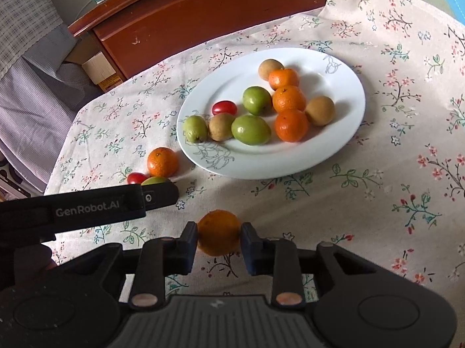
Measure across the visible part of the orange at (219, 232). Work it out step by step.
Actual span ≈ 2.7 cm
Edges: (219, 209), (219, 255)
Apparent span = 255 − 209 = 46 px
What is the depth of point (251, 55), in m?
0.31
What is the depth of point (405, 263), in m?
0.12
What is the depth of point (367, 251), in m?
0.14
